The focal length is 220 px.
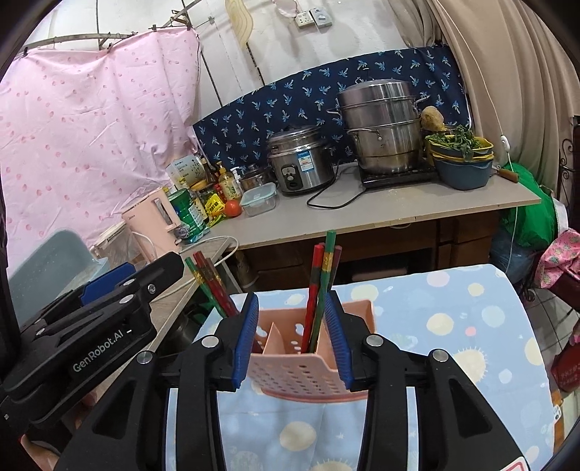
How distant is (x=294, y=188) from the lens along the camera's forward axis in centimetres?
88.4

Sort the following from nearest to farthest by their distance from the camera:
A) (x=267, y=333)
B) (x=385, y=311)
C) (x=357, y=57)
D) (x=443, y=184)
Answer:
(x=267, y=333), (x=385, y=311), (x=443, y=184), (x=357, y=57)

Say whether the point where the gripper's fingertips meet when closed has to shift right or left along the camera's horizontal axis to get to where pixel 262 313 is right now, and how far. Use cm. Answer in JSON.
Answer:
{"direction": "left", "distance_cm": 3.7}

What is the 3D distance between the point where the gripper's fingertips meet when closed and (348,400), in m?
0.235

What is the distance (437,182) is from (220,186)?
3.170 ft

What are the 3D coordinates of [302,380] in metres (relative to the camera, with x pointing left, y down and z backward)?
(-0.013, 0.163, -0.231)

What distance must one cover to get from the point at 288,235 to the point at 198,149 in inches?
37.11

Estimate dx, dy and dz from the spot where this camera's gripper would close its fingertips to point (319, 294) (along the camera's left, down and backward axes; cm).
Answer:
(-2.8, 1.5, -9.5)

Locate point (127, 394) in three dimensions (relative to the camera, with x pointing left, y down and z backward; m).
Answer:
(0.055, 0.051, -0.047)

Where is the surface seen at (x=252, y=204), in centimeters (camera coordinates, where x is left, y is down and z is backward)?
(15.0, -15.0, -85.6)

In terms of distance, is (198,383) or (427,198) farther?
(427,198)

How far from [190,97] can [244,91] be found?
1.041 ft

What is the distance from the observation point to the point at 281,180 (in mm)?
904

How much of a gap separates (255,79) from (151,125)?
0.605 metres

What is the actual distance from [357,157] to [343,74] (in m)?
0.464

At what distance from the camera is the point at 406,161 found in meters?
0.663

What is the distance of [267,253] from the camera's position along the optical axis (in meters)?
0.857

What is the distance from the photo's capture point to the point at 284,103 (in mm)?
950

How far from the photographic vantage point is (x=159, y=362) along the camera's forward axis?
0.212 feet

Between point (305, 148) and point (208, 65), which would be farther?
point (208, 65)

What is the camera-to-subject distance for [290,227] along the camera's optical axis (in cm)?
69.7

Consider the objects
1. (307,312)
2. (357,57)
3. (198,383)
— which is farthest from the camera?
(357,57)

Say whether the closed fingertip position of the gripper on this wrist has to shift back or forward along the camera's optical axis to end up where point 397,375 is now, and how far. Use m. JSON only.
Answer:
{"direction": "back", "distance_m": 0.072}

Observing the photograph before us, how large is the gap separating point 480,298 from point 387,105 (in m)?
0.600

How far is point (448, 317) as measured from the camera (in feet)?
0.971

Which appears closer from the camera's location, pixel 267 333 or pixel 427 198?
pixel 267 333

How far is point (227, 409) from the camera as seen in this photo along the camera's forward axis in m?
0.290
